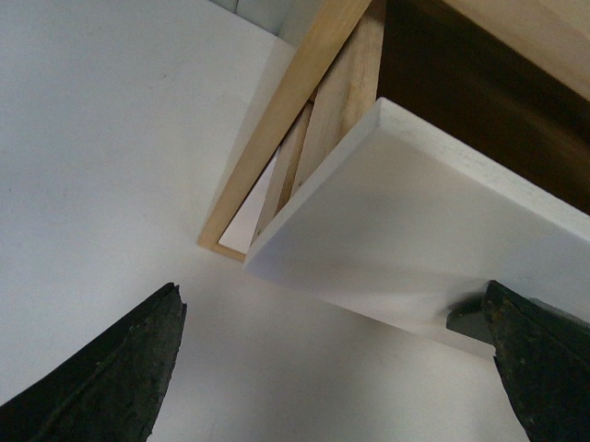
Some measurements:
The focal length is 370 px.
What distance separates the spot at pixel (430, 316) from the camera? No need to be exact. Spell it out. twelve centimetres
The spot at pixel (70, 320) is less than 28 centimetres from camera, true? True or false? true
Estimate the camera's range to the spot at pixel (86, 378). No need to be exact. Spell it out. seven centimetres
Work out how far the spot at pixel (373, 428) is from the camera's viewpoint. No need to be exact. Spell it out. twenty-six centimetres
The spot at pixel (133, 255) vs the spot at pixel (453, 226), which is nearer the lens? the spot at pixel (453, 226)
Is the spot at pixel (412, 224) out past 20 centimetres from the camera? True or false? false
